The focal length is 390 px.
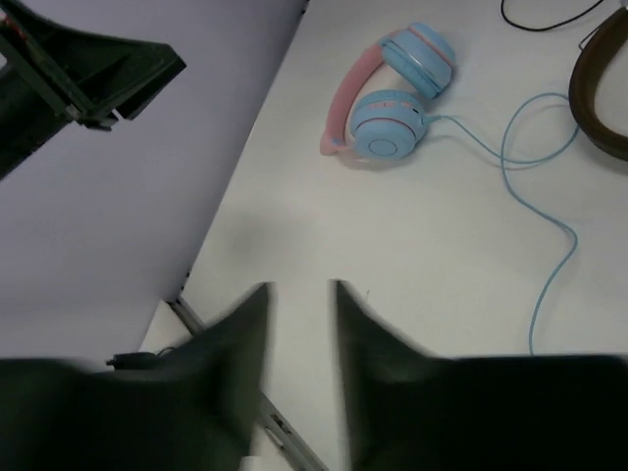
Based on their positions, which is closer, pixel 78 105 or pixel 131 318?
pixel 78 105

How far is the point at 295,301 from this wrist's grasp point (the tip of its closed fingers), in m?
0.388

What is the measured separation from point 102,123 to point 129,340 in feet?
2.021

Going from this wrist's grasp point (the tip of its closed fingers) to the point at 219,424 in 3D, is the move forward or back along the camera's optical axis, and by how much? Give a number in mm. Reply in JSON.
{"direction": "back", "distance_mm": 83}

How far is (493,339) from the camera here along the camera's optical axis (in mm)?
335

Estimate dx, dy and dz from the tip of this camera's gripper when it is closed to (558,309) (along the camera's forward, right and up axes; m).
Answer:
(0.157, 0.199, -0.038)

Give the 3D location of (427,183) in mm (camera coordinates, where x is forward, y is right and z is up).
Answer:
(434, 125, 62)

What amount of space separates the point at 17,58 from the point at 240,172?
47.1 cm

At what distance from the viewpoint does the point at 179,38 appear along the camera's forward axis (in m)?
0.709

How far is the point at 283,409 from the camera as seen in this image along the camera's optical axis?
0.488 metres

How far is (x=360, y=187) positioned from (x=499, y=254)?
0.674ft

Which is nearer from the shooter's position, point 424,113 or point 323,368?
point 424,113

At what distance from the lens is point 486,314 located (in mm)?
345

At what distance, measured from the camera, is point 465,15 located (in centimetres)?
46.6

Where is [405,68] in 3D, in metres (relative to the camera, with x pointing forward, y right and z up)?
(0.419, 0.098, 0.185)

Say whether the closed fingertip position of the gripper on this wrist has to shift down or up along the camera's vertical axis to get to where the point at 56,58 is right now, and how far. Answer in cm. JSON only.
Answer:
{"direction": "up", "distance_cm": 15.7}

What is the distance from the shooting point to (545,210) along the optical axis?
336 mm

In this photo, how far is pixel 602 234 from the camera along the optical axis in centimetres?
30.0

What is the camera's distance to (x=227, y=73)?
776 mm

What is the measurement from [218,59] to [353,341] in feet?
2.607

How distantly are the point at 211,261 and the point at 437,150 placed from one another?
0.468 metres

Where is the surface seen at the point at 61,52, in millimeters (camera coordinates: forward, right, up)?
(296, -197, 144)

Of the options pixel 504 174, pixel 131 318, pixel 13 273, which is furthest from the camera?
pixel 131 318

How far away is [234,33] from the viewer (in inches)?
30.03

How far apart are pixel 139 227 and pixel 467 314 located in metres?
0.639

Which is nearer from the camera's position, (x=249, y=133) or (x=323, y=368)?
(x=323, y=368)

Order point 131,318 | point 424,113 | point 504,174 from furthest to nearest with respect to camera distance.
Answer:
point 131,318 > point 424,113 > point 504,174
